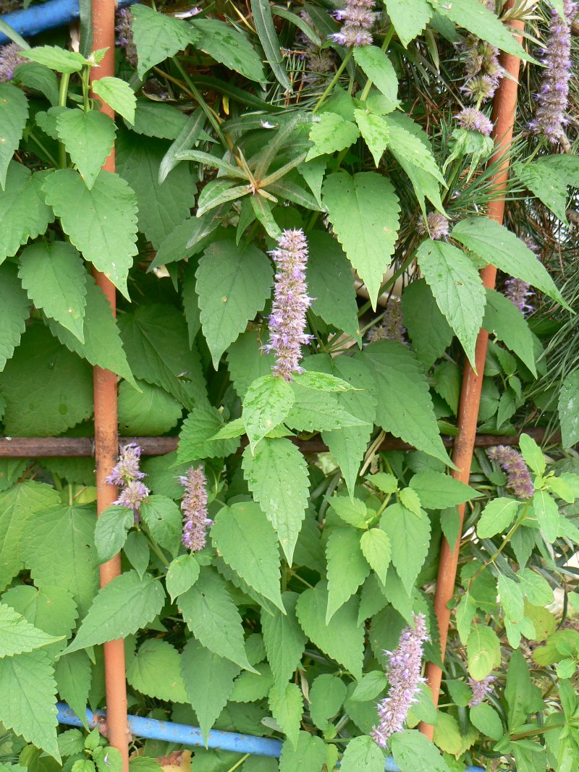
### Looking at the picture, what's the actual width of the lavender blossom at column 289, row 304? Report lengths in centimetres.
2.2 centimeters

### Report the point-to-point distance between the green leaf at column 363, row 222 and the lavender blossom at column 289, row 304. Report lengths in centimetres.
8.0 centimeters

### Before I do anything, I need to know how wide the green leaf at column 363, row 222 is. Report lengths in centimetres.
4.2 centimeters

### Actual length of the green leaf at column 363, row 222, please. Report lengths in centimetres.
8.5 centimeters

